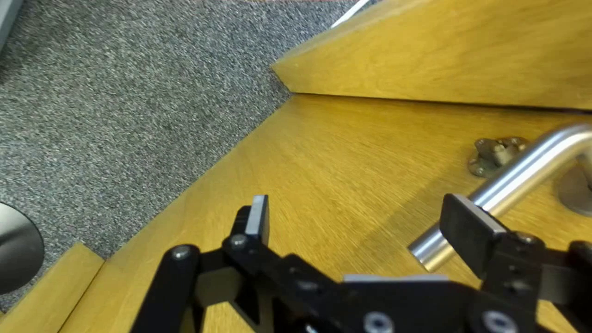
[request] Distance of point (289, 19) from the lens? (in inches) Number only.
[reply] 42.2
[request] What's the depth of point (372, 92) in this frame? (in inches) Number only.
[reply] 20.5
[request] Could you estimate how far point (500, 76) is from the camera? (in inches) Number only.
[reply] 10.9
